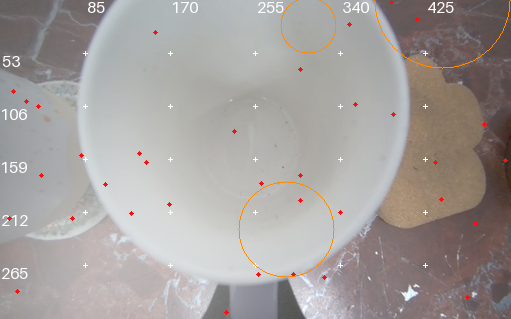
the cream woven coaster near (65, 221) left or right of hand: Left
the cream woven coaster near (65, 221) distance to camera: 12.6 centimetres
